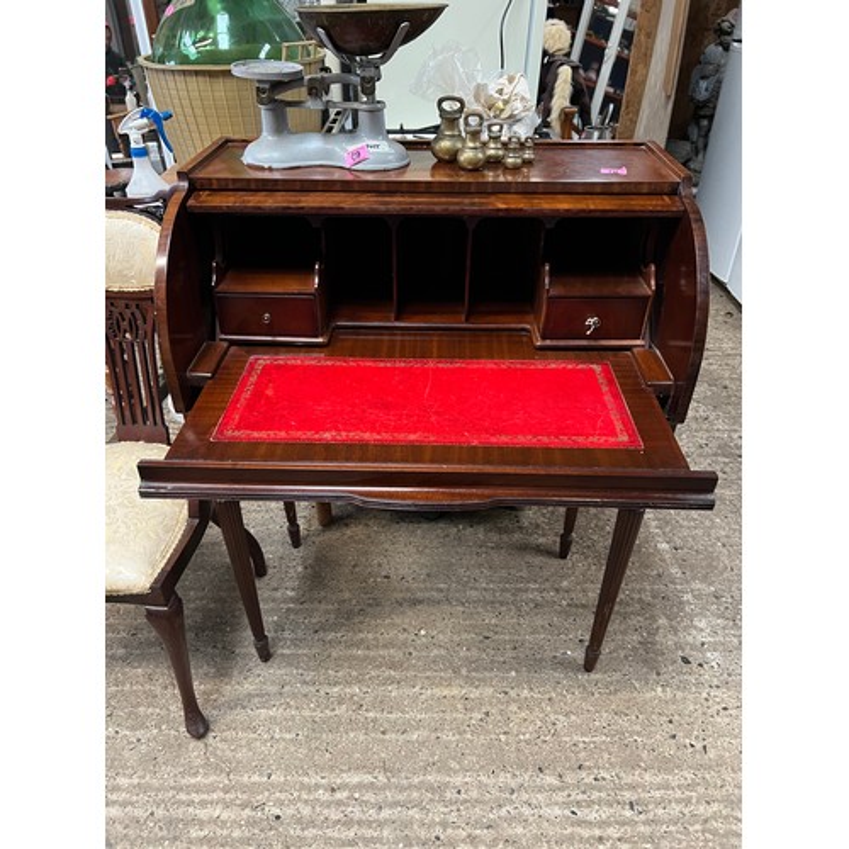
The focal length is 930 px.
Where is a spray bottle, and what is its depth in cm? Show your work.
Location: (140, 151)
Edge pixels: (145, 107), (145, 196)
Size in pixels = 196 − 107 = 89 px
Actual size ≈ 20.3 cm
Distance from the camera = focal length × actual size ÷ size in pixels = 930 × 20.3 ÷ 89 = 212.1 cm
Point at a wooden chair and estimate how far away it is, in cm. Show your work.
Location: (146, 433)
Edge pixels: (111, 209), (192, 734)
Size in pixels = √((192 − 111)² + (734 − 209)²) = 531 px
Actual size ≈ 94.3 cm
Distance from the camera = focal length × actual size ÷ size in pixels = 930 × 94.3 ÷ 531 = 165.2 cm
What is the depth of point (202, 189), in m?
1.485
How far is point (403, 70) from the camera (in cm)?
236.0
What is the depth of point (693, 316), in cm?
142.2
